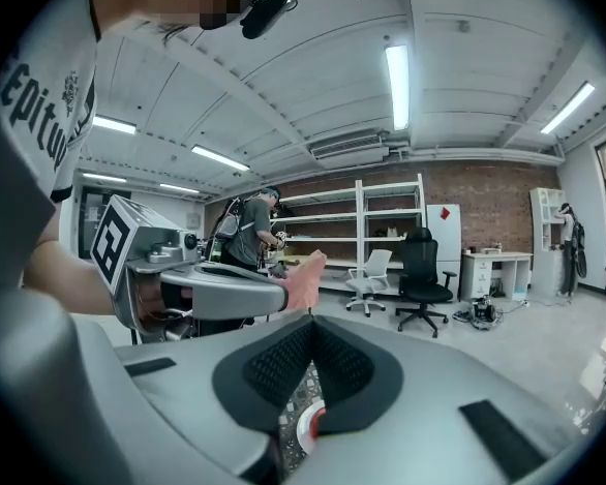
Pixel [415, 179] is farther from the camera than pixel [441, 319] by eighty-eight centimetres.
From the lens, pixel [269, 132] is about two hundred six centimetres away.
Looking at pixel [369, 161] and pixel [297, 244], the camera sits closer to pixel [369, 161].
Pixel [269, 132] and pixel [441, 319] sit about three hundred forty-one centimetres from each other.
